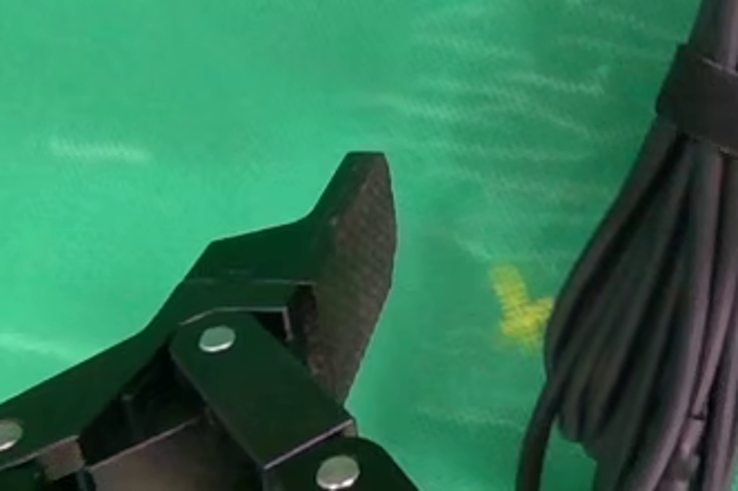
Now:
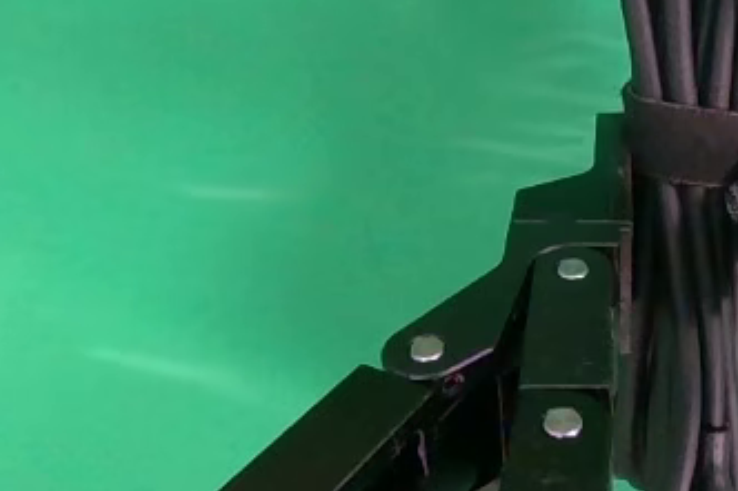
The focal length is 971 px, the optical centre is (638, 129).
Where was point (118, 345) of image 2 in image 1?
out of view
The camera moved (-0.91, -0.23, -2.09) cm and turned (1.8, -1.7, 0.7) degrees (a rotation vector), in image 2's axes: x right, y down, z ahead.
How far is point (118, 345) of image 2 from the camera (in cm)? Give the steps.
Same point in image 1: out of view, so can't triangulate
Depth by eye ≈ 21.5 cm
